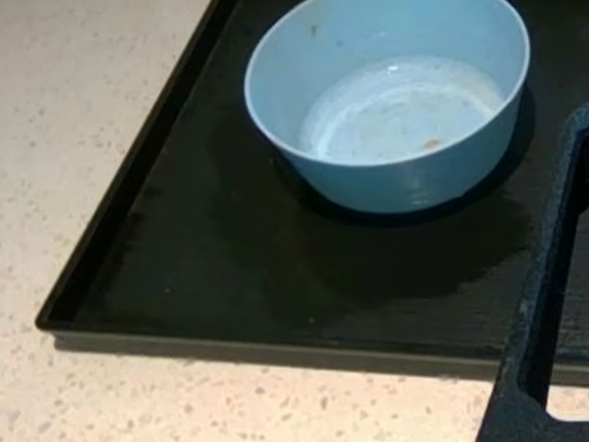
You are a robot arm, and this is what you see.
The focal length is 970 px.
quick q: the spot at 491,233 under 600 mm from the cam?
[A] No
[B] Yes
[B]
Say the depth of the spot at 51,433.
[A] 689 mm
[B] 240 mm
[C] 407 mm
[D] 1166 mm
[C]
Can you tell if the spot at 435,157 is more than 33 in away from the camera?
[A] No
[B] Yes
[A]
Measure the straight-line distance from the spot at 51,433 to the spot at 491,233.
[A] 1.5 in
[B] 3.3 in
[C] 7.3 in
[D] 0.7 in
[C]
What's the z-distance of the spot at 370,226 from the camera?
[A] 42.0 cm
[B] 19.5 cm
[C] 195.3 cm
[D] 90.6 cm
[A]
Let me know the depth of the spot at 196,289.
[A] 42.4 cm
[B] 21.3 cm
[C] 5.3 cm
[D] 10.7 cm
[A]
